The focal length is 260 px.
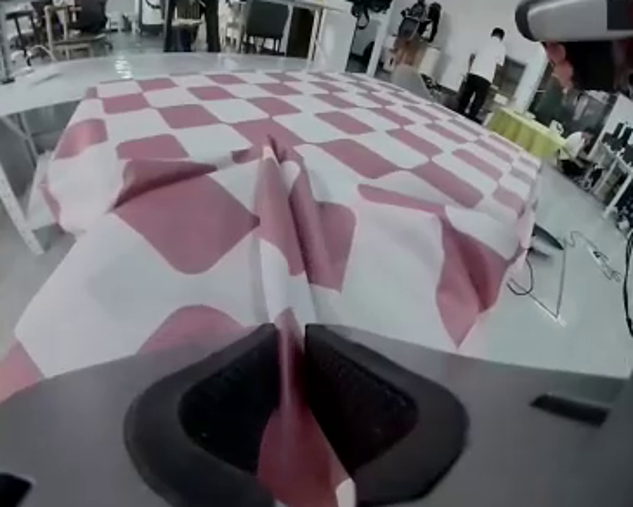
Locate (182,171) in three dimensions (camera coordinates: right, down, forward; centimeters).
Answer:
(-9.5, -5.6, 16.3)

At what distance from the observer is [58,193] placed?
160mm

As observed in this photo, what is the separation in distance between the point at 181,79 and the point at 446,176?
49.2 centimetres

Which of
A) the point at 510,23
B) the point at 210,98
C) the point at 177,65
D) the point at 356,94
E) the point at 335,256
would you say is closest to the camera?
the point at 335,256

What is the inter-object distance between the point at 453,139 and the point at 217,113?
1.353ft

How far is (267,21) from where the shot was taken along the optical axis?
74.32 inches

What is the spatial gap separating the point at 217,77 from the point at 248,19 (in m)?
2.300

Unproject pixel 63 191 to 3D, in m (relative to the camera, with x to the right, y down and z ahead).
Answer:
(-0.215, -0.042, 0.160)

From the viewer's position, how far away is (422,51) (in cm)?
349.7

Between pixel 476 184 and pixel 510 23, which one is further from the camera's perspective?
pixel 510 23

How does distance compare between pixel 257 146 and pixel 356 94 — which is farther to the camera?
pixel 356 94

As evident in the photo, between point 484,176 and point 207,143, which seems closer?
point 207,143

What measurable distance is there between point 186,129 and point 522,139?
188.4cm

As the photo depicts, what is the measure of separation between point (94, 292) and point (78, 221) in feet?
0.332

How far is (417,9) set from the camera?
10.127 feet

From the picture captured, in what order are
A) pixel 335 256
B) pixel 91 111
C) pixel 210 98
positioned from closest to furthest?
pixel 335 256
pixel 91 111
pixel 210 98

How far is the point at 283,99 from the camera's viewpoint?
387 mm

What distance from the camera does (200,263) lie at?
0.454 ft

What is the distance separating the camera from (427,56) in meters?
3.428

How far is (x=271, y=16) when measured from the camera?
1.871m

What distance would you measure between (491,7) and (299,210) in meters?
5.323

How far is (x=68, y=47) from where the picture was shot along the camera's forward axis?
95.1 centimetres

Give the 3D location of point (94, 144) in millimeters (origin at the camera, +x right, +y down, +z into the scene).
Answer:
(-230, -102, 198)
